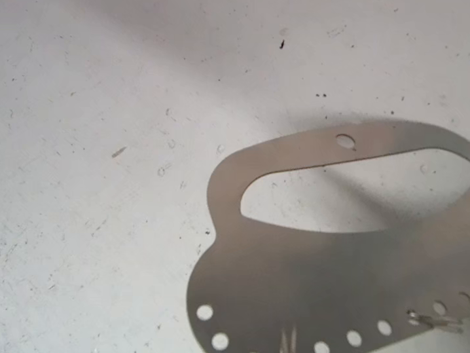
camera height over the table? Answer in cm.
It's 19.3 centimetres up.
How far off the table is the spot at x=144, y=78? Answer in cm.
It's 0.0 centimetres up.
